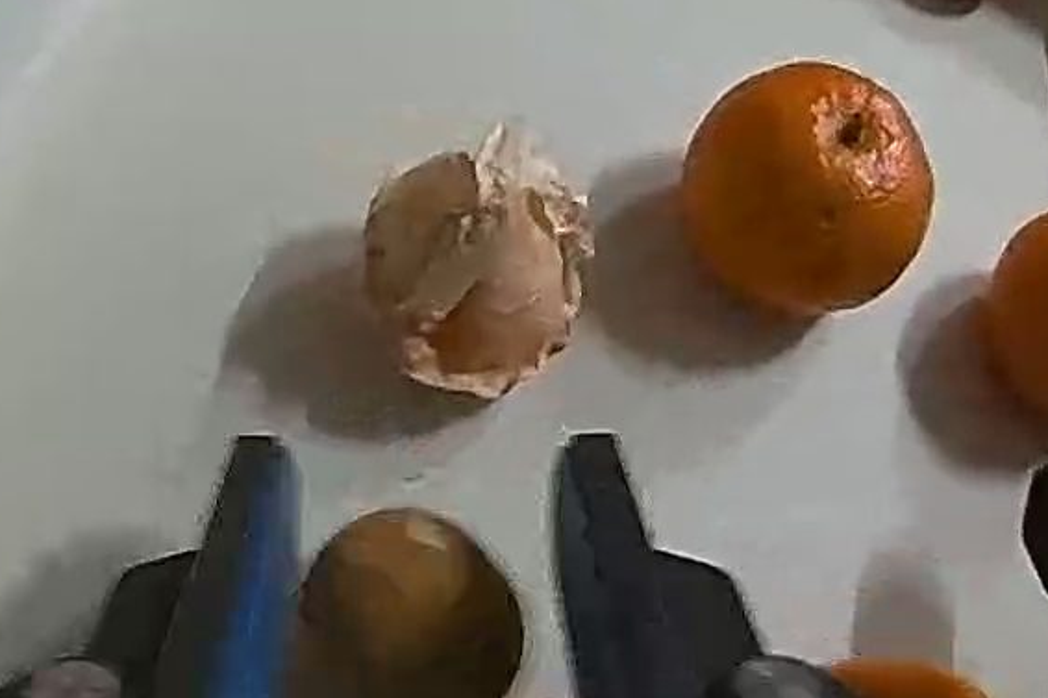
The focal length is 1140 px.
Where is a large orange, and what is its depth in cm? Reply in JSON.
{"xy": [802, 186], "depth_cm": 15.0}
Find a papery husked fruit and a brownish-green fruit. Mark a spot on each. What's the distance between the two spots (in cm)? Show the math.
Papery husked fruit: at (476, 267), depth ≈ 13.8 cm
Brownish-green fruit: at (410, 619), depth ≈ 11.4 cm
Difference in the image plane ≈ 3.7 cm
Depth difference = 13.8 - 11.4 = 2.4 cm
Straight-line distance = √(difference in the image plane² + depth difference²) = √(3.7² + 2.4²) = 4.4 cm
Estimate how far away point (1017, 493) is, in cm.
16.3
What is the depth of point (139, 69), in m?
0.176
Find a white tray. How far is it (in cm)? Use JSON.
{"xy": [78, 73], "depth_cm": 17.3}
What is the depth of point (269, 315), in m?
0.157
